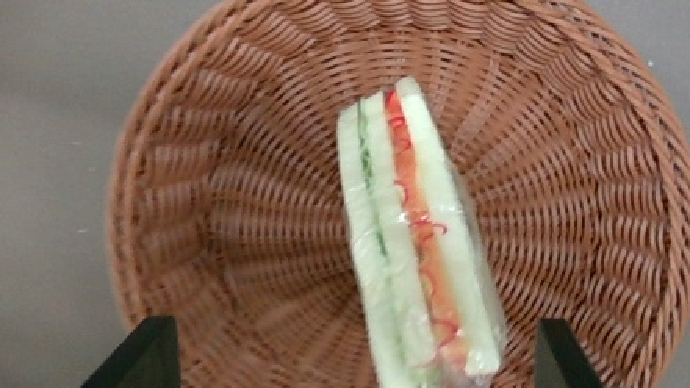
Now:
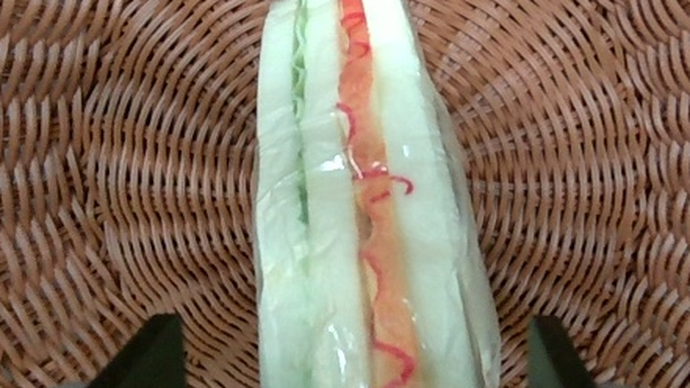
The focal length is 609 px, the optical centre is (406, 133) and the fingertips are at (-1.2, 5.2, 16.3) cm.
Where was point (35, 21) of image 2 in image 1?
[186, 133]
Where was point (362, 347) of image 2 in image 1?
[427, 321]
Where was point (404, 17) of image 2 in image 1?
[431, 122]
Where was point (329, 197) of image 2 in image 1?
[398, 239]
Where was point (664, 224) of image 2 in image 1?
[611, 239]
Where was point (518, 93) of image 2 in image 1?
[506, 158]
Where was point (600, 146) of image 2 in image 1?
[563, 189]
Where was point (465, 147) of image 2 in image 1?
[473, 196]
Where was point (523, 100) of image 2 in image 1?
[509, 163]
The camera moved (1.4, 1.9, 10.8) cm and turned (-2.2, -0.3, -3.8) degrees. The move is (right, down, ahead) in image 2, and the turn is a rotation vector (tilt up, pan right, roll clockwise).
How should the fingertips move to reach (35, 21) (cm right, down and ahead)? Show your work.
Same point in image 1: (186, 133)
Lens distortion: small
Without the rotation = (186, 133) rotated by (2.2, 0.3, 3.8) degrees = (191, 95)
Shift in x = 191 - 35 = 156 px
Pixels from centre = 191 - 406 = -215 px
Depth = (focal length · move right - pixels from centre · move ahead) / shift = (609 · 1.4 - (-215) · 10.8) / 156 = (852.6 - (-2322)) / 156 = 3174.6 / 156 = 20.3 cm
Right of the camera = (x - centre x) · depth / focal length = (35 - 406) · 20.3 / 609 = -12.4 cm
Down from the camera = (y - centre y) · depth / focal length = (21 - 133) · 20.3 / 609 = -3.7 cm
Offset = (right, down, depth) - fingertips = (-12.4, -3.7, 20.3) - (-1.2, 5.2, 16.3) = (-11.2, -8.9, 4.0) cm
Would the fingertips close on that exact spot? no
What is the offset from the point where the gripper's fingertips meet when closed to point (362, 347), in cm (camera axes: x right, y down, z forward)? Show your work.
Same point in image 1: (427, 321)
Lens distortion: small
Without the rotation = (427, 321) rotated by (2.2, 0.3, 3.8) degrees = (418, 297)
Shift in x = 418 - 362 = 56 px
Pixels from centre = 418 - 406 = 12 px
Depth = (focal length · move right - pixels from centre · move ahead) / shift = (609 · 1.4 - 12 · 10.8) / 56 = (852.6 - 129.6) / 56 = 723 / 56 = 12.9 cm
Right of the camera = (x - centre x) · depth / focal length = (362 - 406) · 12.9 / 609 = -0.9 cm
Down from the camera = (y - centre y) · depth / focal length = (347 - 133) · 12.9 / 609 = 4.5 cm
Offset = (right, down, depth) - fingertips = (-0.9, 4.5, 12.9) - (-1.2, 5.2, 16.3) = (0.3, -0.7, -3.4) cm
Would the fingertips close on that exact spot? maybe
